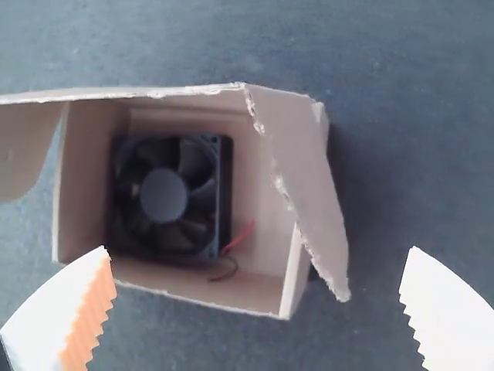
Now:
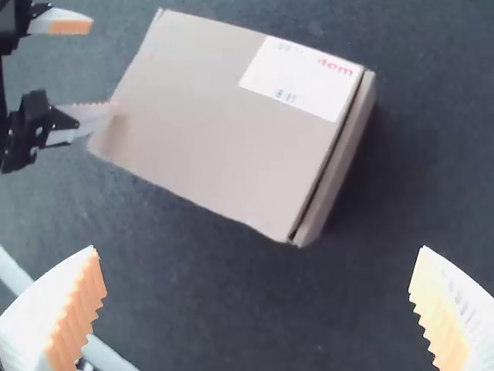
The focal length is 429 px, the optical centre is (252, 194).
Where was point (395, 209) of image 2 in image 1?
[388, 246]
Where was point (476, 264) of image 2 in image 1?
[486, 277]
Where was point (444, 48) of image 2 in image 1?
[402, 48]
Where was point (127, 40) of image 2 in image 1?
hidden
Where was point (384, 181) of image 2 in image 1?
[369, 219]
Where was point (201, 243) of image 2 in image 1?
[191, 327]
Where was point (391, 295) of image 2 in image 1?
[403, 333]
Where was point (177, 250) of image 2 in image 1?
[168, 338]
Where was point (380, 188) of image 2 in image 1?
[366, 228]
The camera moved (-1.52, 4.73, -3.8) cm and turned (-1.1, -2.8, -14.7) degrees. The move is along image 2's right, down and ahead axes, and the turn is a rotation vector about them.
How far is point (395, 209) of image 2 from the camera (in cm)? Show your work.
Same point in image 1: (388, 246)
Lens distortion: too large to triangulate
Depth ≈ 34.0 cm
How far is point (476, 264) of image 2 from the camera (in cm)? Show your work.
Same point in image 1: (486, 277)
Lens distortion: too large to triangulate
Depth ≈ 31.7 cm
